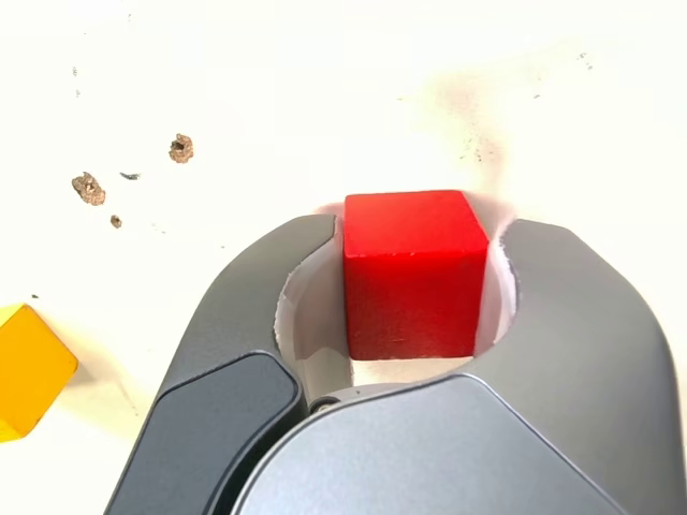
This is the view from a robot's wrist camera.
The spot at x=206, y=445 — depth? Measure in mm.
about 61 millimeters

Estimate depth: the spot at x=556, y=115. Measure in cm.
about 12.9 centimeters

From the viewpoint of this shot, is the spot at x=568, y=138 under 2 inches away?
no

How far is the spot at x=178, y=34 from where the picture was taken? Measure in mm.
about 121 millimeters

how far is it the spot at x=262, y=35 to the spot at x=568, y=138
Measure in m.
about 0.100 meters

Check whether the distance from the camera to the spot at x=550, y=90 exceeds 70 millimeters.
yes

